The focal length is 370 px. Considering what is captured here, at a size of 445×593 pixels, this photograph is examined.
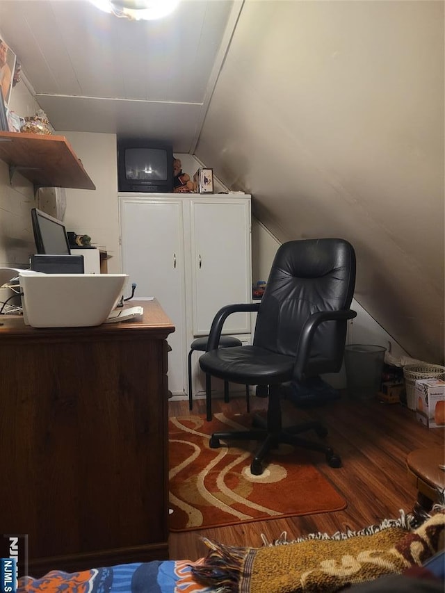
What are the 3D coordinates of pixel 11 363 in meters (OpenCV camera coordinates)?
(-0.62, 0.20, 1.08)

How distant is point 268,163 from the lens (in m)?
2.47

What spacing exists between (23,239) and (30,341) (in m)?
1.15

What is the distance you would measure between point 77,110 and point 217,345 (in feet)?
6.16

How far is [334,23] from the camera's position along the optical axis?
1.32 m

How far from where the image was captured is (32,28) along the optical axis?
5.65ft

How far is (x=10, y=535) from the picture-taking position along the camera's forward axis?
1.11m

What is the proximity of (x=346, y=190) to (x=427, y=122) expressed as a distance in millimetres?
682

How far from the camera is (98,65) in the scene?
1994 mm

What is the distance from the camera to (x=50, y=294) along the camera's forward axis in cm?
102

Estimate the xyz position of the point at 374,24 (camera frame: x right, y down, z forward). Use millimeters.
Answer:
(498, -892, 1218)

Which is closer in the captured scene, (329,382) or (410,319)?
(410,319)

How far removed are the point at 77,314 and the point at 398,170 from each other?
4.68 feet

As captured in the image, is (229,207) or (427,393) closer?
(427,393)

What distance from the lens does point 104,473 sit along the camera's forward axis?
1147mm

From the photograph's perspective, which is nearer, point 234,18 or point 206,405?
point 234,18

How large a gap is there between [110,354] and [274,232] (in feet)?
8.36

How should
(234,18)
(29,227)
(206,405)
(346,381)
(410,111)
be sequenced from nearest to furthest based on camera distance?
(410,111) → (234,18) → (29,227) → (206,405) → (346,381)

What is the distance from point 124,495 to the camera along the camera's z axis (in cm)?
116

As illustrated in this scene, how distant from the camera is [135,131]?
291 cm

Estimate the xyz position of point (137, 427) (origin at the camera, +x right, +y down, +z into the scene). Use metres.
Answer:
(-0.27, 0.41, 1.16)

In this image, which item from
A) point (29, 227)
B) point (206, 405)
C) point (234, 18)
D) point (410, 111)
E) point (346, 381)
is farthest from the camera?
point (346, 381)

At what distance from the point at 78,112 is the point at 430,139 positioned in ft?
7.34
